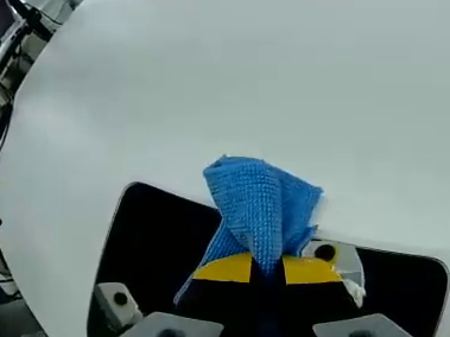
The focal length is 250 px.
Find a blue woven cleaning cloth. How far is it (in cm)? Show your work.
Position in the image: (265, 204)
Edge pixels: (252, 255), (266, 162)
Span in pixels = √((266 − 252)² + (255 − 162)²) = 94 px
True span ≈ 4.2 cm
Distance = focal length × true span ÷ span in pixels = 250 × 4.2 ÷ 94 = 11.2 cm
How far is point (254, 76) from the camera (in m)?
0.195
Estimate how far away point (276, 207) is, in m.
0.105
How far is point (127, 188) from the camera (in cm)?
17.6
